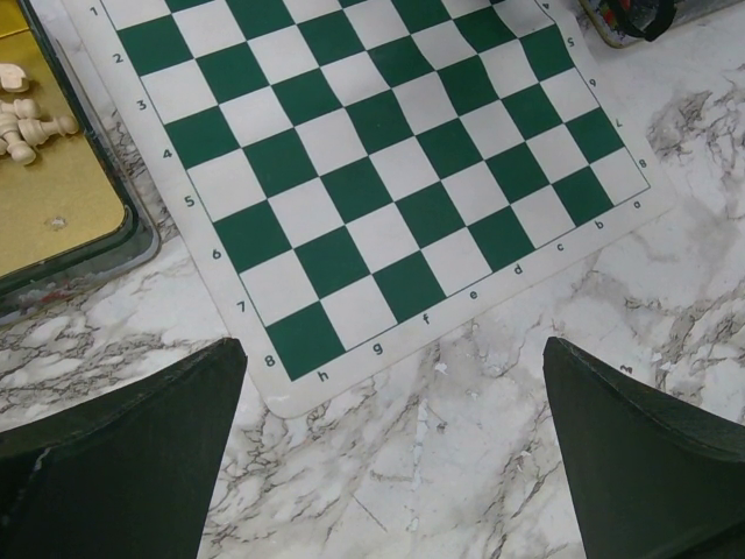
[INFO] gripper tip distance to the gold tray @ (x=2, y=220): 279mm
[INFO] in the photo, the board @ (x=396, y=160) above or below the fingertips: above
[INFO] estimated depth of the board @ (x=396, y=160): 348mm
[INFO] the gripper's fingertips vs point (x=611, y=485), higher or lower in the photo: higher
